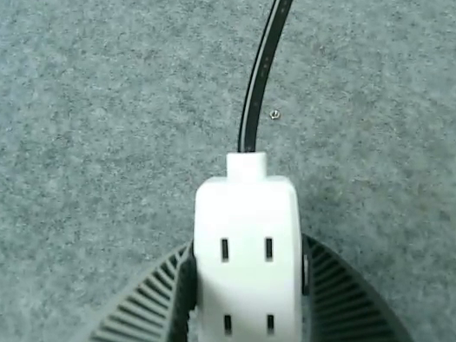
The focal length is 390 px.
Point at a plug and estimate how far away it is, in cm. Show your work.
Position in the image: (247, 226)
Opposite edges: (194, 253), (300, 253)
Apparent size = 300 - 194 = 106 px
Physical size ≈ 2.9 cm
Depth = focal length * physical size / apparent size = 390 * 2.9 / 106 = 10.7 cm
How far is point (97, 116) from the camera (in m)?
0.208
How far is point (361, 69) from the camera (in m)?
0.230
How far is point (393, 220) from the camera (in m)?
0.197
